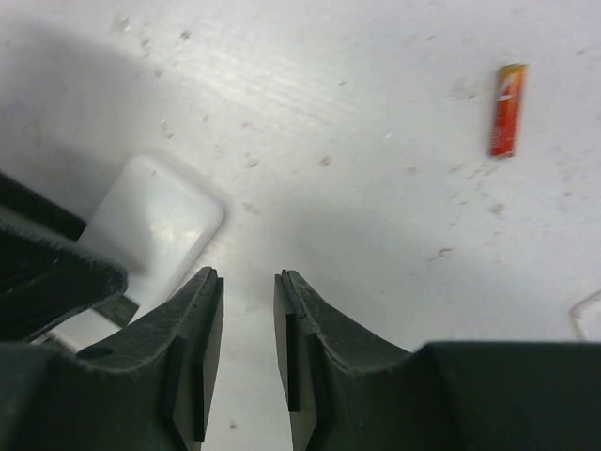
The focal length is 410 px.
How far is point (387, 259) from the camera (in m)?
0.213
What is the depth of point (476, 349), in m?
0.034
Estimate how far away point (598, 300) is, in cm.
20.9
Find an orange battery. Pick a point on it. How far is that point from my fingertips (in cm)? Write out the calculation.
Where the fingertips would meet: at (246, 275), depth ~ 14.9 cm
Orange battery: at (511, 72), depth ~ 18.9 cm
Forward = object depth - fingertip depth = 18.9 - 14.9 = 4.0 cm
Right of the fingertips ~ 12.3 cm
Down from the fingertips ~ -8.9 cm
Distance = sqrt(forward**2 + right**2 + down**2) = sqrt(4.0**2 + 12.3**2 + (-8.9)**2) = 15.7 cm
